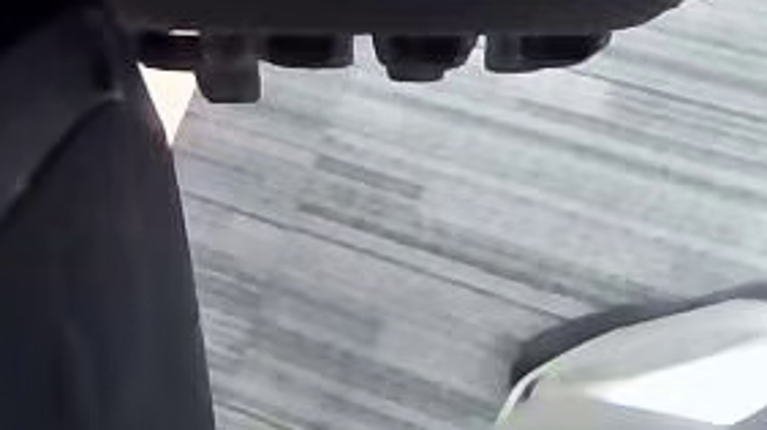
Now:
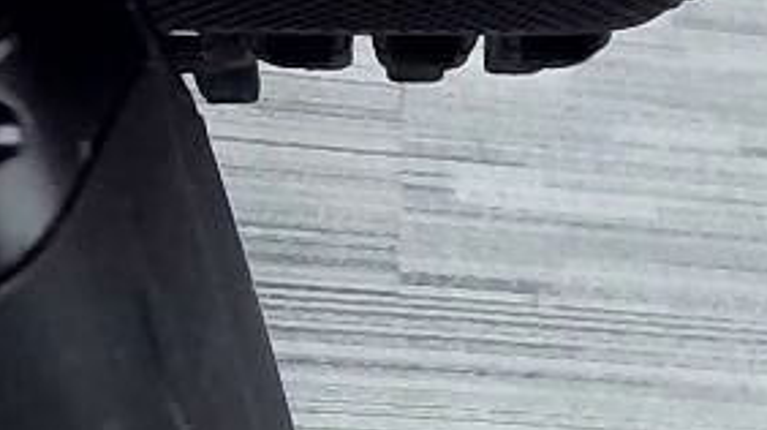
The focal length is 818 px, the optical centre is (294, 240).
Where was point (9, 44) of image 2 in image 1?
on the gripper
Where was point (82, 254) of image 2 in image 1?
on the gripper
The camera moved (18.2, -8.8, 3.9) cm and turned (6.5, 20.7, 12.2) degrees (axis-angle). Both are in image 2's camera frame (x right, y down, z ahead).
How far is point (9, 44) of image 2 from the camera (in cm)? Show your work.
Same point in image 1: it moves with the camera, so can't triangulate
Depth ≈ 5.3 cm
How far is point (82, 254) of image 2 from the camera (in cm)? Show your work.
Same point in image 1: it moves with the camera, so can't triangulate
Depth ≈ 5.6 cm
